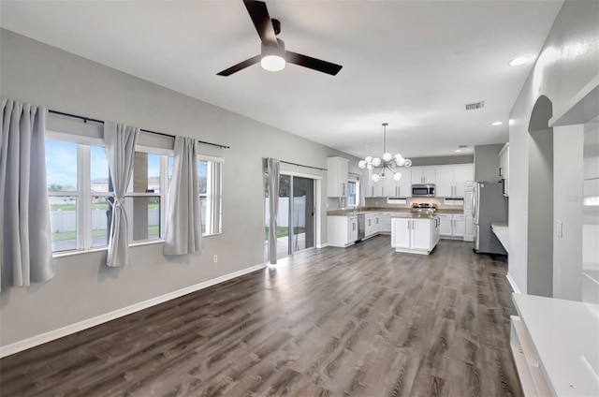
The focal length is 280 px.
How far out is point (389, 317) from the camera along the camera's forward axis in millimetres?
3193

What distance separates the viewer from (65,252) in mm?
2867

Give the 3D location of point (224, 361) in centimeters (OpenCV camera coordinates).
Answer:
(-63, 137, 234)

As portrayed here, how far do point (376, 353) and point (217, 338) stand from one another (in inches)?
59.4

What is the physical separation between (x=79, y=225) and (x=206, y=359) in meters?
1.99

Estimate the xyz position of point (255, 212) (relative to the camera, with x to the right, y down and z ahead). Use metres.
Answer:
(-0.84, 0.26, 5.28)

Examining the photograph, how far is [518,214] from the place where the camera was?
3803 mm

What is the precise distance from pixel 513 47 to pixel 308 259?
480cm

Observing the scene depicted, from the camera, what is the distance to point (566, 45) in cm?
202

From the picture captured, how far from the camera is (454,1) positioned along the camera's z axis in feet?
6.74

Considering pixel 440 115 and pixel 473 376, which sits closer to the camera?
pixel 473 376

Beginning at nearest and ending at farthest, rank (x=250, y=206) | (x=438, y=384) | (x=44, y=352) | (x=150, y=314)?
1. (x=438, y=384)
2. (x=44, y=352)
3. (x=150, y=314)
4. (x=250, y=206)

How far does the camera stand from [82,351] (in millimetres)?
2516

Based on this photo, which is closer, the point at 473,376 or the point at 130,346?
the point at 473,376

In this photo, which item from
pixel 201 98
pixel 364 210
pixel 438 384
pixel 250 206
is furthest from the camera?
pixel 364 210

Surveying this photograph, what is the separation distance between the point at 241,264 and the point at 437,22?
4.32 m

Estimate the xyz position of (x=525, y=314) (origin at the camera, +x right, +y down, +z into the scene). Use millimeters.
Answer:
(1308, 669, 1612)

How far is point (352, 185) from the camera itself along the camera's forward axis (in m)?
9.71

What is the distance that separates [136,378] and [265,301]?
1728mm

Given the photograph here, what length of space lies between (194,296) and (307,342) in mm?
1973

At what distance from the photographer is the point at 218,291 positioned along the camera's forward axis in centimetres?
407

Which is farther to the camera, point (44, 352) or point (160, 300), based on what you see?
point (160, 300)

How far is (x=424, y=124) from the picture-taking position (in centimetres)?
539
